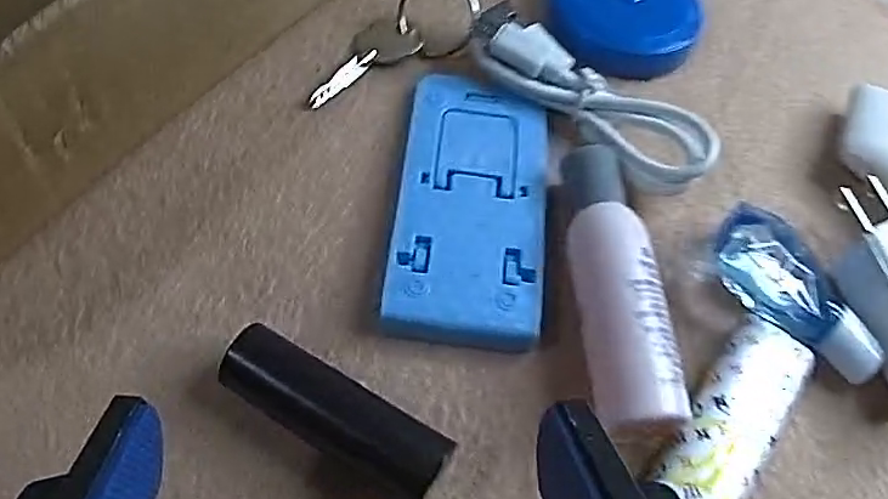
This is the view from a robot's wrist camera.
Q: An arrow drawn on the photo from the blue round lid to the black tube at <338, 434> points which way horizontally, left or right?
A: left
Q: If the picture were flipped upside down, would the black tube at <338, 434> be below the blue round lid?
A: no
Q: Compared with the black tube at <338, 434>, which side edge of the frame is the blue round lid farther from, right or left?
A: left
Q: Someone sees this photo directly on a screen. Which half, left or right, should they look at to find the patterned tube at <733, 431>?
A: right
Q: If the screen darkens row by row starting at the top, which of the blue round lid or the patterned tube at <733, 431> goes dark first?
A: the blue round lid
